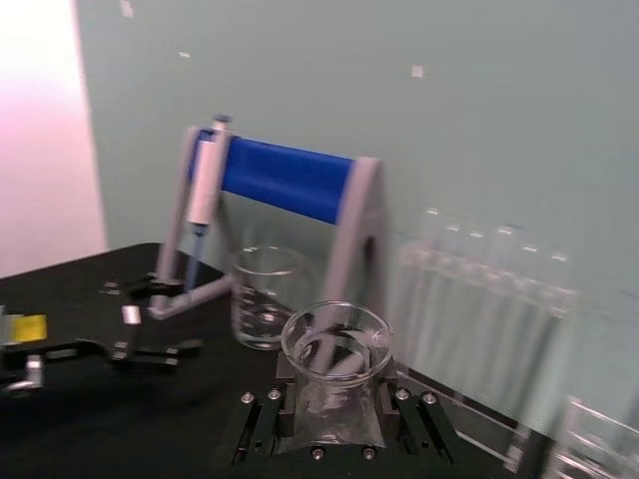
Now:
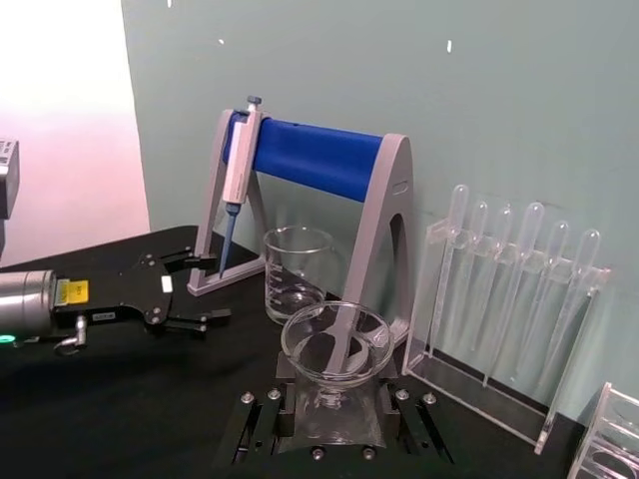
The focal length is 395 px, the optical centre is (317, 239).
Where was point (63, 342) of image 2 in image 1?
[15, 385]
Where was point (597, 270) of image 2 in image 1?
[563, 292]
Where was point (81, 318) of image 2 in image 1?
[36, 358]
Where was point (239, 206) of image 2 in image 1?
[206, 226]
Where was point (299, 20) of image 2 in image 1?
[267, 39]
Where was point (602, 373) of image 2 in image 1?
[566, 389]
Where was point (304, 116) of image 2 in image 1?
[272, 134]
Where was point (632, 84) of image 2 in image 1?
[588, 117]
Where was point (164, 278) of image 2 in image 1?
[128, 309]
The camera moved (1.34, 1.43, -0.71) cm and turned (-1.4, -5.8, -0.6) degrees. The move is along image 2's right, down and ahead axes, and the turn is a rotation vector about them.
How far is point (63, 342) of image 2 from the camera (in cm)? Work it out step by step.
Match in image 1: (15, 385)
Lens distortion: small
Without the rotation = (15, 385) rotated by (1.4, 5.8, 0.6) degrees = (75, 362)
Shift in y = 362 - 342 = 20 px
Pixels from centre = 362 - 239 = 123 px
Depth = (focal length × move down - pixels from centre × move ahead) / shift = (395 × 1.43 - 123 × (-0.71)) / 20 = (564.85 - (-87.33)) / 20 = 652.18 / 20 = 32.6 cm
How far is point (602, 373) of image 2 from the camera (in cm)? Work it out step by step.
Match in image 1: (566, 389)
Lens distortion: small
Without the rotation = (566, 389) rotated by (1.4, 5.8, 0.6) degrees = (621, 392)
Shift in x = 621 - 602 = 19 px
Pixels from centre = 621 - 317 = 304 px
Depth = (focal length × move right - pixels from centre × move ahead) / shift = (395 × 1.34 - 304 × (-0.71)) / 19 = (529.3 - (-215.84)) / 19 = 745.14 / 19 = 39.2 cm
